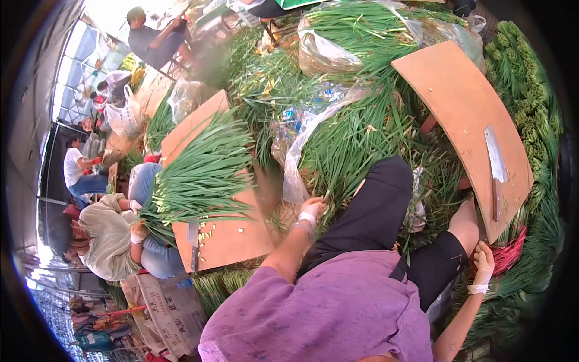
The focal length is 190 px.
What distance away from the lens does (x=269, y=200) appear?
36.33 inches

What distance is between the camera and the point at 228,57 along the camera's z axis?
116.6 centimetres

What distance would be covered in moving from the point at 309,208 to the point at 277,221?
0.405 metres

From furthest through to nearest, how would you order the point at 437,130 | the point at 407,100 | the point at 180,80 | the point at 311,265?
the point at 180,80
the point at 407,100
the point at 437,130
the point at 311,265

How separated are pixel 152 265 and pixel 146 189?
45.7cm

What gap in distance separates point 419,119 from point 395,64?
1.375ft

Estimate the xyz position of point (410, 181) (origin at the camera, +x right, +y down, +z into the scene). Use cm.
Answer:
(33.5, 1.7, 43.6)

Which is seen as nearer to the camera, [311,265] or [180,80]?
[311,265]

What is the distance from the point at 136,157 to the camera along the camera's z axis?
1.463 metres

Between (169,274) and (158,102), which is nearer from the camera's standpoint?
(169,274)

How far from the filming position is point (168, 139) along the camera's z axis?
2.415ft

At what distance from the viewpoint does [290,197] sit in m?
0.732

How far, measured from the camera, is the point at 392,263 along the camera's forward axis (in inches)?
13.41

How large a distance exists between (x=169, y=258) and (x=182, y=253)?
16.0 cm

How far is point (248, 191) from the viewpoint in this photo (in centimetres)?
53.7

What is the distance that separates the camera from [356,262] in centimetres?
35.9

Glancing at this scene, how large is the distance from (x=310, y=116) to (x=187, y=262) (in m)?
0.778

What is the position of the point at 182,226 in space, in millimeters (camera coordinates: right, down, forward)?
(-407, 193, 602)

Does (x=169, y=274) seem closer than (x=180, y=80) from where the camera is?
Yes

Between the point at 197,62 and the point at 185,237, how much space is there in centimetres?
174.1

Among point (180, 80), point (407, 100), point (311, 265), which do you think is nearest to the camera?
point (311, 265)

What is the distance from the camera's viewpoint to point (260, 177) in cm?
89.9

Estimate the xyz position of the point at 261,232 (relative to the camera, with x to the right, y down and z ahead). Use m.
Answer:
(-0.081, 0.162, 0.510)
